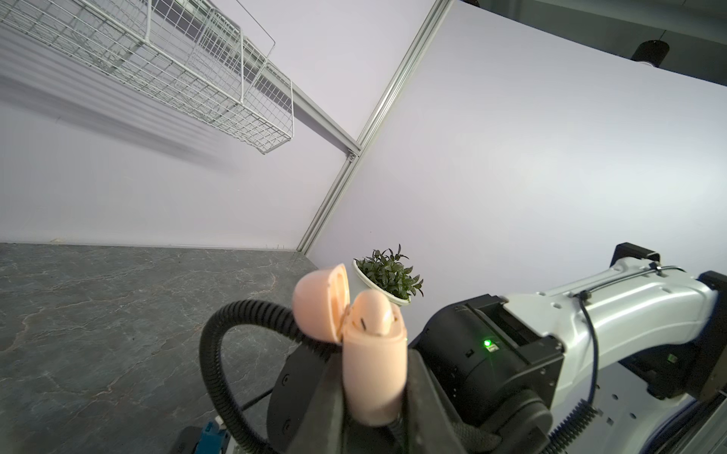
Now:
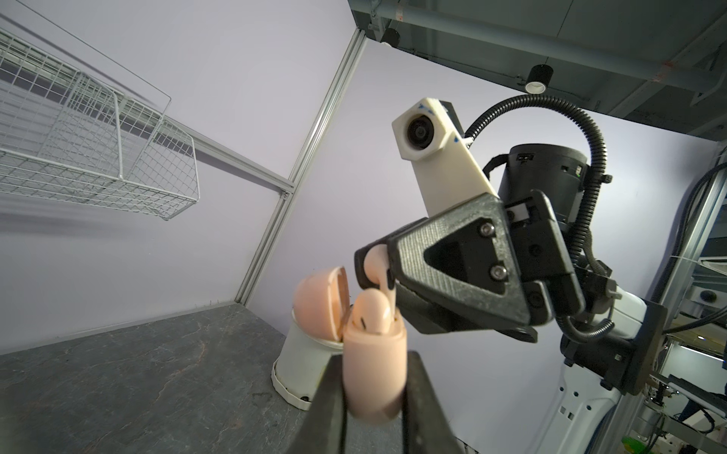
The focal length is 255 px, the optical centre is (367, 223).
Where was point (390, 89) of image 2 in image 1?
[472, 54]
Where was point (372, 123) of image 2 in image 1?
[447, 91]
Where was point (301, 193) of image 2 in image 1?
[367, 158]
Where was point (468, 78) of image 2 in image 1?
[567, 44]
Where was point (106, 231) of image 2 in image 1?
[212, 162]
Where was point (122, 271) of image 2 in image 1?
[218, 200]
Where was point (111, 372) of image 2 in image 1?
[209, 278]
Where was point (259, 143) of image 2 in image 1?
[337, 101]
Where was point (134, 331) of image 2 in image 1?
[223, 253]
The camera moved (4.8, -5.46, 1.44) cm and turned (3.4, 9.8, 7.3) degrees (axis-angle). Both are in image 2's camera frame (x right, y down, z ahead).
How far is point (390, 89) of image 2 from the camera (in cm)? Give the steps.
Match in image 1: (472, 54)
Lens distortion: small, but non-square pixels can throw off triangulation
Estimated depth ≈ 84.2 cm
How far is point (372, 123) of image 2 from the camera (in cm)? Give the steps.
Match in image 1: (447, 91)
Lens distortion: small, but non-square pixels can throw off triangulation
Estimated depth ≈ 84.2 cm
